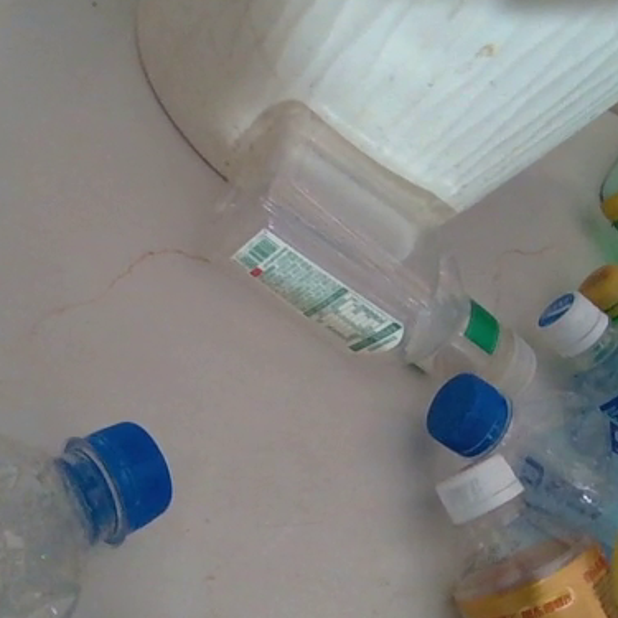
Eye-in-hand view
| measured fingertip distance to the blue cap seen at (x=467, y=419) | 19 cm. |
| required lateral move for the blue-capped bottle seen at (x=32, y=511) | Left. |
| forward end effector travel left to the blue-capped bottle seen at (x=32, y=511) | 5 cm. |
